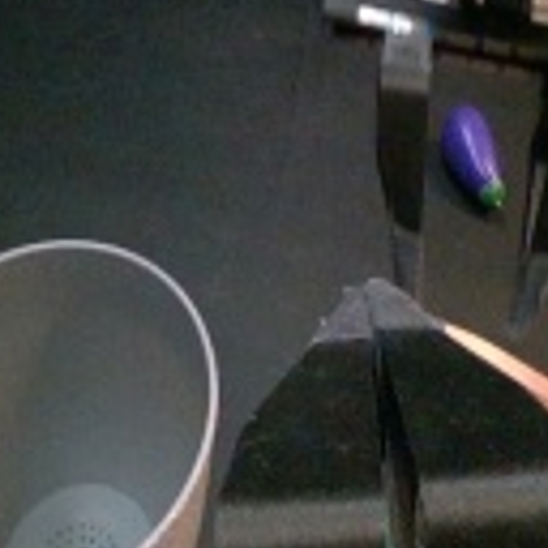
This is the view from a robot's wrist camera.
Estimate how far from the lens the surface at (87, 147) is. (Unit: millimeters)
600 millimeters
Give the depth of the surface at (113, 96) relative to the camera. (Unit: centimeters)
64.4 centimeters
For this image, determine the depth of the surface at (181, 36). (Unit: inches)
27.8 inches
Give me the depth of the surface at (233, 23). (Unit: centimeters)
72.7 centimeters
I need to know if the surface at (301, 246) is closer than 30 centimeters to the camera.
no
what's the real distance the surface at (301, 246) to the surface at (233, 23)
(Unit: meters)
0.268 meters
